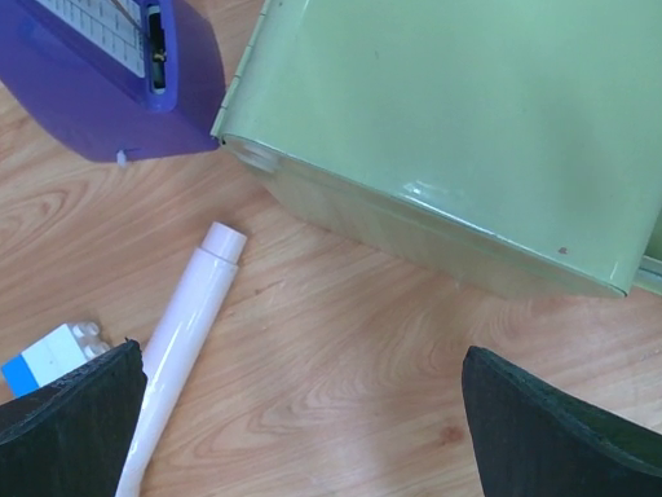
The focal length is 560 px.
1. If this picture were rotated 180 degrees, would the pale pink pen @ [182, 350] end up to the right or left of the small white-and-blue block @ [49, 356]?
left
2. Which way, right or left in the camera's view, would the pale pink pen @ [182, 350] move if kicked on the side turned away from the small white-and-blue block @ [49, 356]?
left
3. Suppose the purple stapler @ [98, 45] gets flicked horizontally so it crosses the whole picture before leaving. Does it go right or left?
right
